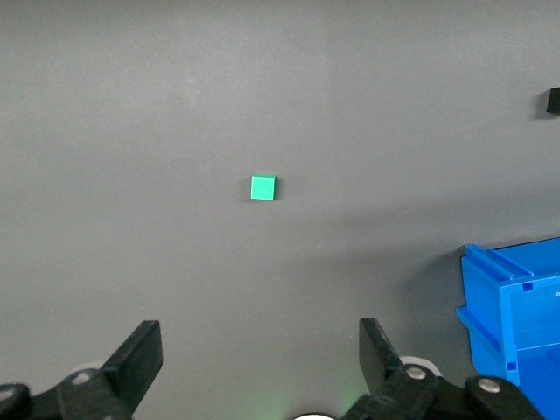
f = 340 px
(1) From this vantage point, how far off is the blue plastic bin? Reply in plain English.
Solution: Relative to the camera, the blue plastic bin sits at a depth of 43.6 cm.
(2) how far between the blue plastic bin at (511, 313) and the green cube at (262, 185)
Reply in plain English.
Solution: Measured in 3D, the distance from the blue plastic bin at (511, 313) to the green cube at (262, 185) is 38.2 cm.
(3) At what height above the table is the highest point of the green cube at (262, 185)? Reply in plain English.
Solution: Measured up from the table, the highest point of the green cube at (262, 185) is at 2.9 cm.
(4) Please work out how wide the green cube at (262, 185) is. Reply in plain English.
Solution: To fit around the green cube at (262, 185), the fingers should spread 3.6 cm.
